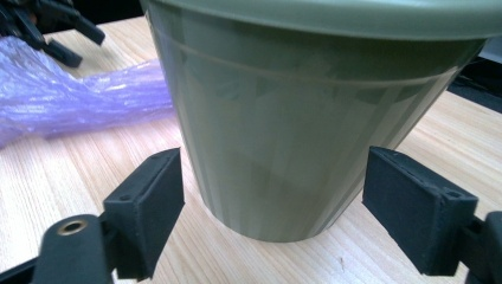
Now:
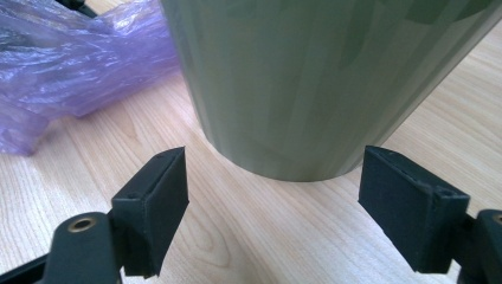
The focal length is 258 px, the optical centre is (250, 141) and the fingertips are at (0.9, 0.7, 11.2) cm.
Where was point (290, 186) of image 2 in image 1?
[269, 246]
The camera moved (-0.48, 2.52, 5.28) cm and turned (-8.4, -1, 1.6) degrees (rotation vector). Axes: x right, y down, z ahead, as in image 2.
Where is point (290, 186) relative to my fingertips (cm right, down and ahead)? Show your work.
In image 1: (269, 246)
Lens distortion: small
With the camera's turn undone = (269, 246) rotated by (8.4, 1, -1.6) degrees = (275, 204)
Disparity in y = 204 - 186 = 18 px
Pixels from centre = 204 - 141 = 63 px
Depth = (focal length * move down - pixels from centre * move ahead) / disparity = (258 * 2.52 - 63 * 5.28) / 18 = (650.16 - 332.64) / 18 = 317.52 / 18 = 17.6 cm
Right of the camera = (x - centre x) * depth / focal length = (290 - 250) * 17.6 / 258 = 2.7 cm
Down from the camera = (y - centre y) * depth / focal length = (186 - 141) * 17.6 / 258 = 3.1 cm
Offset = (right, down, depth) - fingertips = (2.7, 3.1, 17.6) - (0.9, 0.7, 11.2) = (1.8, 2.4, 6.4) cm
Is that point where the fingertips would close? no
